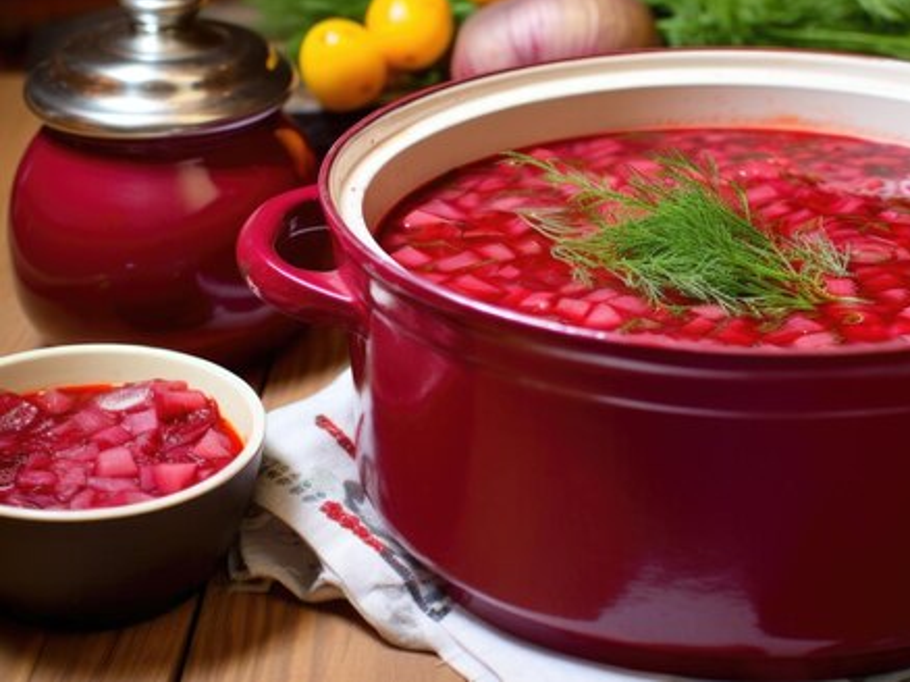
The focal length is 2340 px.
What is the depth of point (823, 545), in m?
0.623
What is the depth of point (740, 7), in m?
0.971
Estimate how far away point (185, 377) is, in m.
0.727
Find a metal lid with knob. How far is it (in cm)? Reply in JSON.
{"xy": [158, 69], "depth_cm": 77.3}
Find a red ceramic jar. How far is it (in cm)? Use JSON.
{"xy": [154, 177], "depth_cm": 78.4}
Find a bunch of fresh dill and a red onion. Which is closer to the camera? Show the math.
Bunch of fresh dill: at (682, 238), depth ≈ 70.8 cm
Red onion: at (551, 25), depth ≈ 95.1 cm
Compare the depths: 70.8 < 95.1
Closer: bunch of fresh dill
